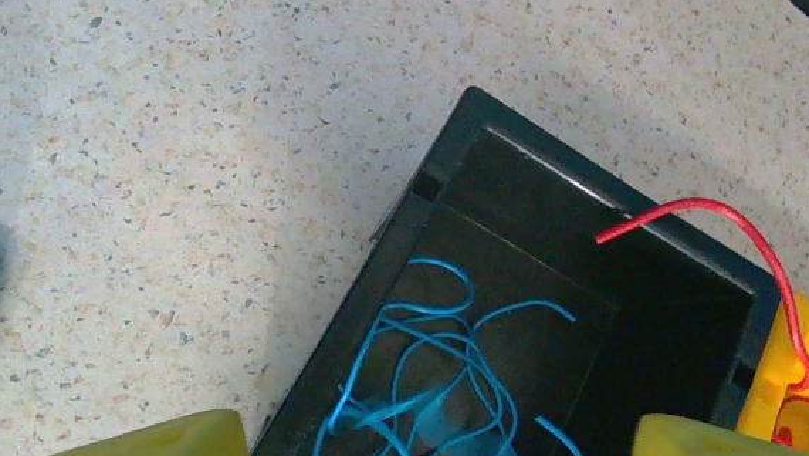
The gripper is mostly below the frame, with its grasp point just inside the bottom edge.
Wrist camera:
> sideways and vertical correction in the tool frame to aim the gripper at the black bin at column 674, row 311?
8.7 centimeters right / 4.3 centimeters down
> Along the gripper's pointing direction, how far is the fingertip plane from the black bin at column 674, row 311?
10.3 centimeters
